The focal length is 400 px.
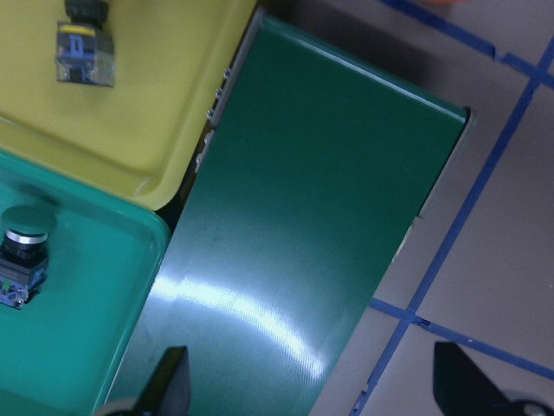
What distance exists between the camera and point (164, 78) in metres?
0.320

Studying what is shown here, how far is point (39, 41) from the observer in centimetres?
30.9

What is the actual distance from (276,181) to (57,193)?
7.47 inches

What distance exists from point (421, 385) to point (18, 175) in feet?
1.358

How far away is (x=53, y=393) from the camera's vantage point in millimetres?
381

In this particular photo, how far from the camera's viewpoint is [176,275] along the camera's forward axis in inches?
11.26

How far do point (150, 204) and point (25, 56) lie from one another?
0.150 meters

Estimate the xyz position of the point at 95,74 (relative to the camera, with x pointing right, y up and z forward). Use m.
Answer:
(-0.131, 0.097, 0.288)

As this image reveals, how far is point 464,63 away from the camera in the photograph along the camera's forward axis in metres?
0.328

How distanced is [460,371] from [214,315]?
20.1 cm

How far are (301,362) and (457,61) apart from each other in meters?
0.271

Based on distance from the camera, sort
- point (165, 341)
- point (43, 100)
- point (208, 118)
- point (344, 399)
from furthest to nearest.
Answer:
point (344, 399), point (43, 100), point (165, 341), point (208, 118)

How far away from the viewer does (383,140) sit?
269 millimetres

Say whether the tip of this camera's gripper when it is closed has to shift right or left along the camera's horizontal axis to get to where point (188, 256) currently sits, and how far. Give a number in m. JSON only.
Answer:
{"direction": "left", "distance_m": 0.076}

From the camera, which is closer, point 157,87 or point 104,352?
point 157,87

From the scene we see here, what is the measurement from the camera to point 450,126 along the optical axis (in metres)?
0.268

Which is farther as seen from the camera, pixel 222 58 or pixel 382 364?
pixel 382 364

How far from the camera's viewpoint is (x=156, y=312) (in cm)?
29.2

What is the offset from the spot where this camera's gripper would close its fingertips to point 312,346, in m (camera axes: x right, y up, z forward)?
(0.013, -0.045, 0.140)

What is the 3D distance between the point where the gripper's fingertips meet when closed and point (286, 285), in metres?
0.130

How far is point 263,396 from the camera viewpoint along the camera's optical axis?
0.309 meters

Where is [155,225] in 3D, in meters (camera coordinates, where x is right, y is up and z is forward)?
(-0.097, -0.013, 0.316)

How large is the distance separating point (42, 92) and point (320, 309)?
0.275m

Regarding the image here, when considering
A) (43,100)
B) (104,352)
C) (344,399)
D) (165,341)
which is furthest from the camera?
(344,399)

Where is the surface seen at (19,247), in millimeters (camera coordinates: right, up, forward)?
(-200, -29, 310)

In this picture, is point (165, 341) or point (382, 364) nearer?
point (165, 341)

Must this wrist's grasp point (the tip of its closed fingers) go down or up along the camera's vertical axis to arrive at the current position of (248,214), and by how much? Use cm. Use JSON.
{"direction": "up", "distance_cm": 5.4}
